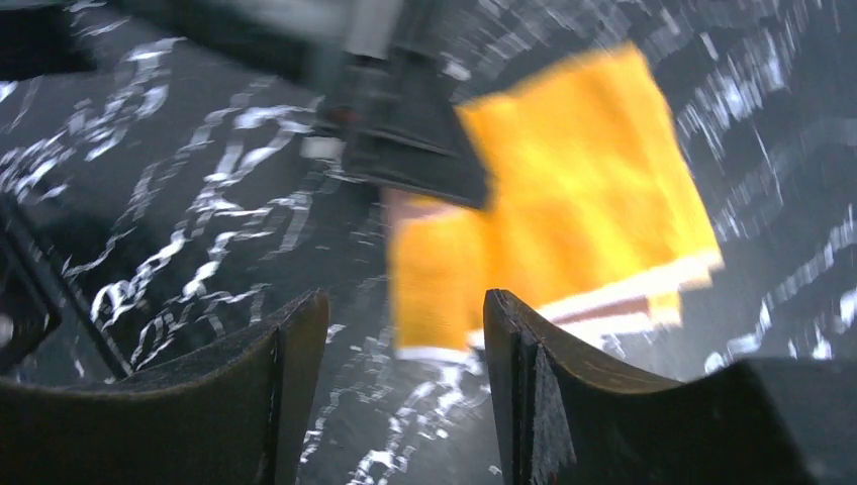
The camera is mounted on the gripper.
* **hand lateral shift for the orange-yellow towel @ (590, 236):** 9.5 centimetres to the right
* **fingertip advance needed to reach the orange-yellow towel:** 6.9 centimetres
